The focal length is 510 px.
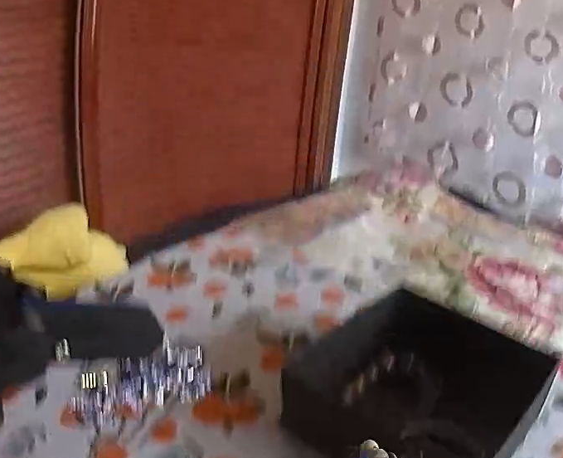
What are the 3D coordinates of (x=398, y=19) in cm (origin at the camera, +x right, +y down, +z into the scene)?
(48.2, -98.2, 217.8)

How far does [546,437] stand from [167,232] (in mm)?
969

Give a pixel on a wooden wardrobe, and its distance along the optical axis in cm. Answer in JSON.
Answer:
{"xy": [55, 27], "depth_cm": 85.1}

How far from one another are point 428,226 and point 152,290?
40.97 inches

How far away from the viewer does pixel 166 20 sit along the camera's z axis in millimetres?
1004

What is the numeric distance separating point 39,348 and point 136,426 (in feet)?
0.63

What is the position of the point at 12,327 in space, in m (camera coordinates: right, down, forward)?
(-0.086, 0.025, 0.143)

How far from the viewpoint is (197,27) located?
1076mm

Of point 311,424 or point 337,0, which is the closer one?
point 311,424

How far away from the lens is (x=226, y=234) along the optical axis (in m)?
0.57

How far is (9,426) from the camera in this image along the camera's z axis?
0.30 metres

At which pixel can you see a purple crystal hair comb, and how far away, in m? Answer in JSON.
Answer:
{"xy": [147, 382], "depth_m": 0.185}

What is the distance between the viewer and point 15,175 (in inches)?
34.86

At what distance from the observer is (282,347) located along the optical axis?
1.261 feet

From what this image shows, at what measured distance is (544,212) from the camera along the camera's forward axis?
1971 millimetres

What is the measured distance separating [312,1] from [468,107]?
41.43 inches

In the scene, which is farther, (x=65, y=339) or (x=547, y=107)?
(x=547, y=107)

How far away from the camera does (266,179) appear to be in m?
1.43

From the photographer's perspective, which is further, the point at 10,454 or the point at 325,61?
the point at 325,61
